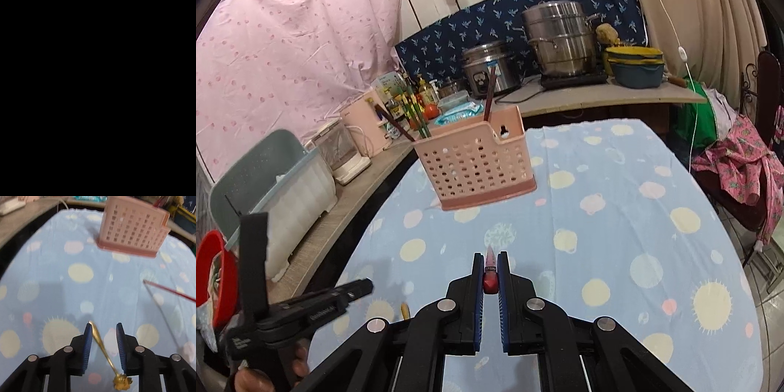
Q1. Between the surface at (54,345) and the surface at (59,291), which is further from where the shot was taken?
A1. The surface at (59,291)

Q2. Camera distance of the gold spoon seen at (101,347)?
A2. 17.3 centimeters

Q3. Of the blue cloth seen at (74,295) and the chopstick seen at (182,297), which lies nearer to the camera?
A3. The blue cloth

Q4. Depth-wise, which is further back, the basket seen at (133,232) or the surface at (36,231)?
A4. The surface at (36,231)

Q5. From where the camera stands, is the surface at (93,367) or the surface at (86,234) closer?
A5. The surface at (93,367)

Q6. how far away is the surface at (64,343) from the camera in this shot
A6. 16.6 centimeters

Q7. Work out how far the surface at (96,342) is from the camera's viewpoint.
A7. 17.6 centimeters

